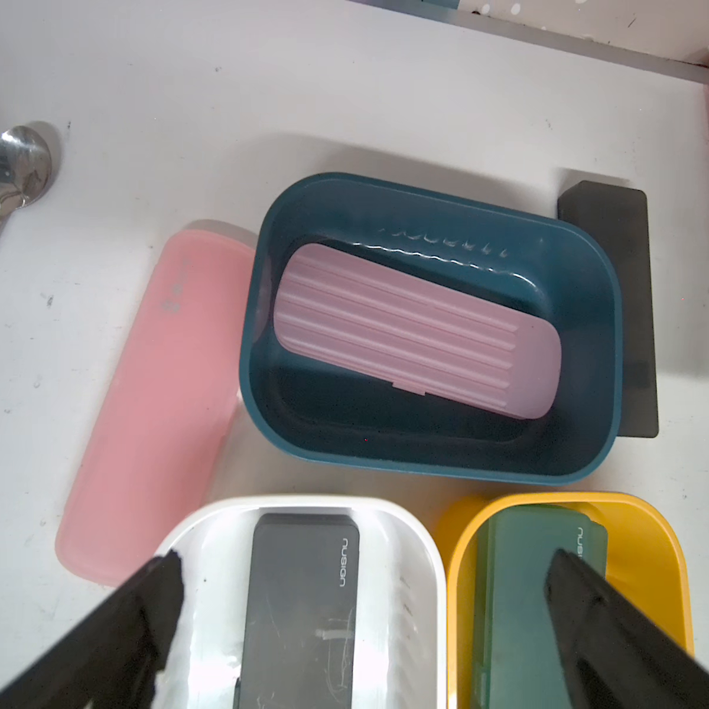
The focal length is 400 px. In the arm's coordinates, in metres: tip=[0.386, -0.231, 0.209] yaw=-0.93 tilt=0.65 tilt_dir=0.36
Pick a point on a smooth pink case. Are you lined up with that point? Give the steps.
Smooth pink case: pixel (142, 483)
Spot straight below the gripper: (308, 465)
Gap right in the image ≈ -0.106 m
Gap up in the image ≈ -0.007 m
Image right, in the arm's axes = (cos(yaw), sin(yaw)) = (cos(-0.93), sin(-0.93)) = (0.598, -0.802)
Image up, in the arm's axes = (-sin(yaw), cos(yaw)) = (0.802, 0.598)
Move = gap right * image right + gap up * image up = -0.106 * (0.598, -0.802) + (-0.007) * (0.802, 0.598) = (-0.069, 0.081) m
Goal = tip + move = (0.386, -0.231) + (-0.069, 0.081) = (0.317, -0.150) m
Distance to move = sqrt((-0.069)^2 + 0.081^2) = 0.106 m
Lined up (within 0.02 m)? 0.106 >= 0.02, so no
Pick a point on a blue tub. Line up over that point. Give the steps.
Blue tub: pixel (527, 262)
Spot straight below the gripper: (308, 465)
Gap right in the image ≈ 0.163 m
Gap up in the image ≈ 0.143 m
Image right, in the arm's axes = (cos(yaw), sin(yaw)) = (cos(-0.93), sin(-0.93)) = (0.598, -0.802)
Image up, in the arm's axes = (-sin(yaw), cos(yaw)) = (0.802, 0.598)
Move = gap right * image right + gap up * image up = 0.163 * (0.598, -0.802) + 0.143 * (0.802, 0.598) = (0.212, -0.045) m
Goal = tip + move = (0.386, -0.231) + (0.212, -0.045) = (0.598, -0.276) m
Distance to move = sqrt(0.212^2 + (-0.045)^2) = 0.217 m
Lined up already (within 0.02 m)? 0.217 >= 0.02, so no
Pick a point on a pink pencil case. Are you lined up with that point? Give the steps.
Pink pencil case: pixel (362, 316)
Spot straight below the gripper: (308, 465)
Gap right in the image ≈ 0.033 m
Gap up in the image ≈ 0.098 m
Image right, in the arm's axes = (cos(yaw), sin(yaw)) = (cos(-0.93), sin(-0.93)) = (0.598, -0.802)
Image up, in the arm's axes = (-sin(yaw), cos(yaw)) = (0.802, 0.598)
Move = gap right * image right + gap up * image up = 0.033 * (0.598, -0.802) + 0.098 * (0.802, 0.598) = (0.098, 0.032) m
Goal = tip + move = (0.386, -0.231) + (0.098, 0.032) = (0.484, -0.199) m
Distance to move = sqrt(0.098^2 + 0.032^2) = 0.103 m
Lined up (within 0.02 m)? 0.103 >= 0.02, so no
